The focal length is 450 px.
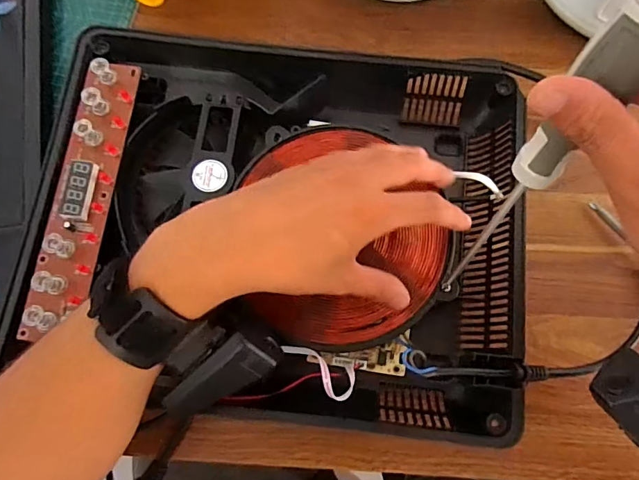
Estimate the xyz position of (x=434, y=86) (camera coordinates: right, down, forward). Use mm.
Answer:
(93, -122, 368)

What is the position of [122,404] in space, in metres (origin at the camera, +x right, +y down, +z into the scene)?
(-0.108, 0.091, 0.251)

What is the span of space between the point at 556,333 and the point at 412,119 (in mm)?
206

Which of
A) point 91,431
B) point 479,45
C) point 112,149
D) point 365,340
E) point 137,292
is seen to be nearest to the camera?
point 137,292

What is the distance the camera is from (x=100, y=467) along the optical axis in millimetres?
264

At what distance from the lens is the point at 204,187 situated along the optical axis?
338 mm

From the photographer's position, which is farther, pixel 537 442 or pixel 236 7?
pixel 236 7

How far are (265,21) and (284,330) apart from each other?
0.306 metres

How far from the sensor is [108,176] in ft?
1.115

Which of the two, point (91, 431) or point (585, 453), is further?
point (585, 453)

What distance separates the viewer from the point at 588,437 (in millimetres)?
309

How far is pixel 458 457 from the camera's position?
30.4 cm

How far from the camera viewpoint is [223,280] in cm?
22.7

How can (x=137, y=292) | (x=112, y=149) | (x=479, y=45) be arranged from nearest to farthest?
(x=137, y=292) → (x=112, y=149) → (x=479, y=45)

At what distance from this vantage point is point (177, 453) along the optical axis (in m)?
0.325

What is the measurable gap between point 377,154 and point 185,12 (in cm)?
27.5

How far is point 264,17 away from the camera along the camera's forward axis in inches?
17.75

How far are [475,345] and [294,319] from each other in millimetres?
133

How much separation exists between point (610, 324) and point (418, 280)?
6.41 inches

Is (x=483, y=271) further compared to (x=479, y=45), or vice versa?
(x=479, y=45)

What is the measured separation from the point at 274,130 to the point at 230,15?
0.576 ft

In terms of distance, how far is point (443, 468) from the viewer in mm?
306

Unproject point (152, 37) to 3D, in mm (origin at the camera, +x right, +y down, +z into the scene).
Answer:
(-133, -161, 386)
